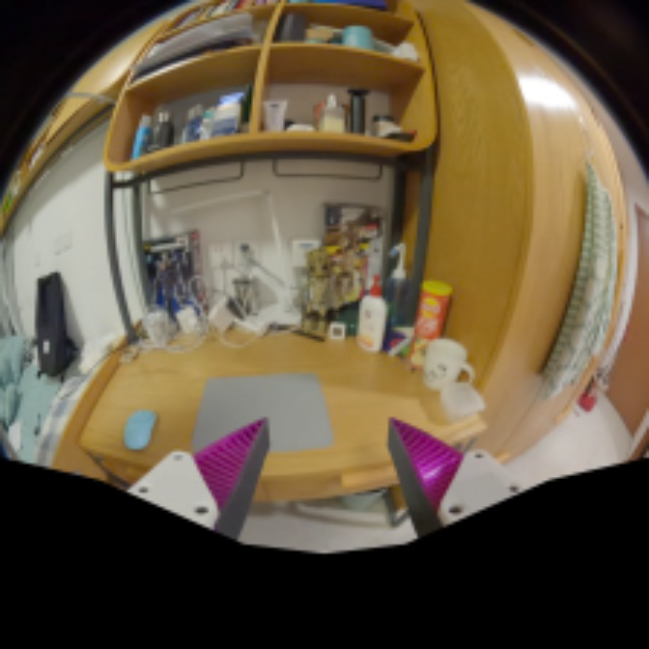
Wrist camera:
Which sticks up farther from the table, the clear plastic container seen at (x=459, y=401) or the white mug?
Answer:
The white mug
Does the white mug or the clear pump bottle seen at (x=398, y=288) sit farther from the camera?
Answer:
The clear pump bottle
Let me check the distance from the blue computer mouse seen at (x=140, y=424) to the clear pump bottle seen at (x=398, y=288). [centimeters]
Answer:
75.2 centimetres
